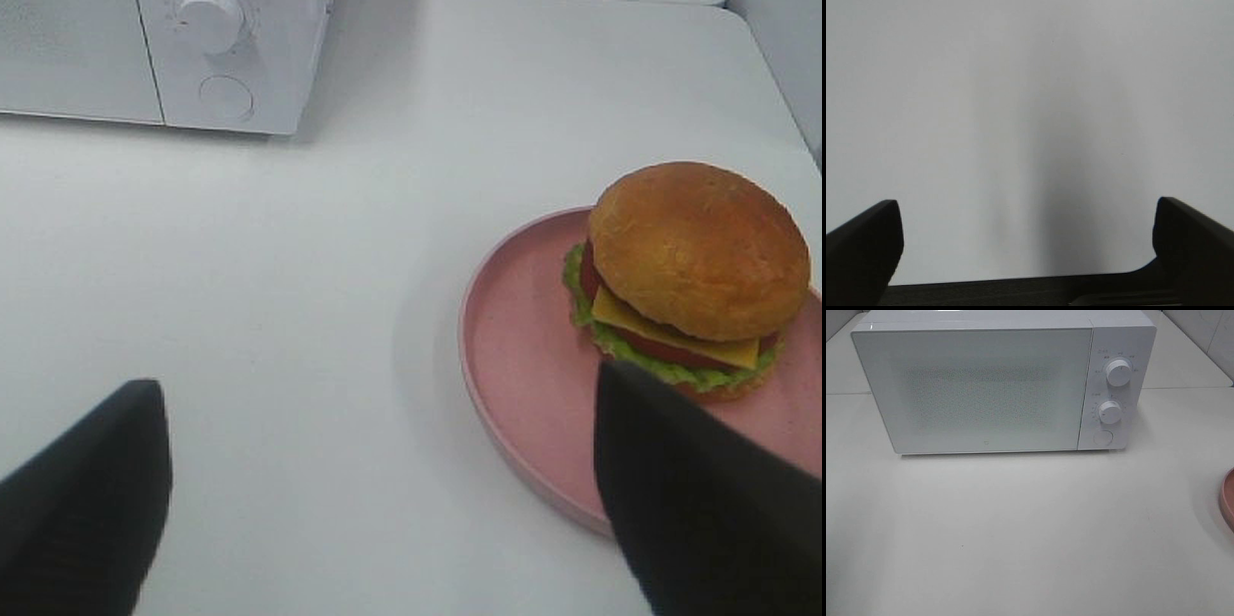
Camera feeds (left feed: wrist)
lens-to-burger near <691, 270> distance (cm) = 35.5
gripper approach offset of the salmon-pink plate near <526, 357> (cm) = 26.7
sideways alignment to the salmon-pink plate near <526, 357> (cm; count right as positive) = +8.5
